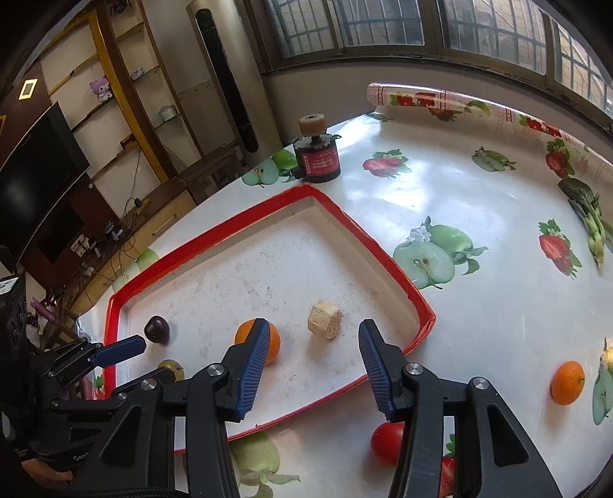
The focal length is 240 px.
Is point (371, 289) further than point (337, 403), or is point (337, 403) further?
point (371, 289)

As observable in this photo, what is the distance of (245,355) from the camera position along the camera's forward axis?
87 millimetres

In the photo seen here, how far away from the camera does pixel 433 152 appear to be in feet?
1.033

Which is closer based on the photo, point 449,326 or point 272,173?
point 449,326

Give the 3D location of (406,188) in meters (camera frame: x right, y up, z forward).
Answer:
(0.117, 0.094, 0.269)

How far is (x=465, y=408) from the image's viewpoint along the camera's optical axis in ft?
0.197

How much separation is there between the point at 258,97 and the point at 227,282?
183.1 centimetres

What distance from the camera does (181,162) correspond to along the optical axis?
1656 mm

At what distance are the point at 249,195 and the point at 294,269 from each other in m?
0.159

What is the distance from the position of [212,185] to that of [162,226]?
49.2 cm

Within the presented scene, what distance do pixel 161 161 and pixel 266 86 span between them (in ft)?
3.572

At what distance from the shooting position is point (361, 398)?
0.142 m

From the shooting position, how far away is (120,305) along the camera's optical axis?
229 mm

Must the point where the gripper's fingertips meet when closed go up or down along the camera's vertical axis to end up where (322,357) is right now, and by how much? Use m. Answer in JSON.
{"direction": "down", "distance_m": 0.033}

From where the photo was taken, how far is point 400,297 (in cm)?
17.9

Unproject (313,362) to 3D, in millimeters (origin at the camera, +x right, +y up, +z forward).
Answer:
(1, -73, 166)

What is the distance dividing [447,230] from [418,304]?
11.0 cm

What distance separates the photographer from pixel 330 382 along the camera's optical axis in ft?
0.503

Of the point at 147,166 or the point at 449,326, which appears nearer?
the point at 449,326

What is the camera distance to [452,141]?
333 millimetres

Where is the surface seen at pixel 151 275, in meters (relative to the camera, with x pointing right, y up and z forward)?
(-0.196, -0.014, 0.239)

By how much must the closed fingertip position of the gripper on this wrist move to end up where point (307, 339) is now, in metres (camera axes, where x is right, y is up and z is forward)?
(-0.005, -0.022, 0.049)

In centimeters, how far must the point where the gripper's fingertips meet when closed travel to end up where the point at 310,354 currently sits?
5.2

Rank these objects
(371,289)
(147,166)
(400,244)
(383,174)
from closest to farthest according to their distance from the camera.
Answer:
(371,289) < (400,244) < (383,174) < (147,166)

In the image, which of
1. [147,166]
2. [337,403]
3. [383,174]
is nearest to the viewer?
[337,403]

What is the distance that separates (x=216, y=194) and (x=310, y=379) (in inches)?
10.96

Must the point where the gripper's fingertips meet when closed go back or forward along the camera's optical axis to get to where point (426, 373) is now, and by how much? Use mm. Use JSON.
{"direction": "back", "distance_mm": 57}
